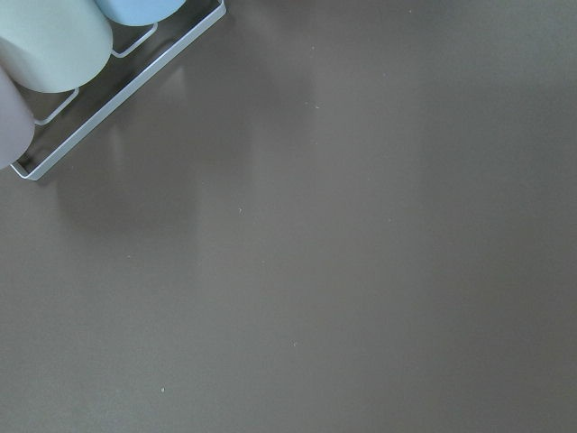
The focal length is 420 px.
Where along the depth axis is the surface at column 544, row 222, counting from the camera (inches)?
14.3 in

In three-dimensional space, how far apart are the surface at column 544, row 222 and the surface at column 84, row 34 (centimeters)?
38.3 cm

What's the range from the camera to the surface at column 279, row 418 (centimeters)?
35.7 cm

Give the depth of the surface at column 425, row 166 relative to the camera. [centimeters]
36.5 cm

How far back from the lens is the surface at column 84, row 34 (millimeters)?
264 mm

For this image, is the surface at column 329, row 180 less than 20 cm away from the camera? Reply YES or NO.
NO

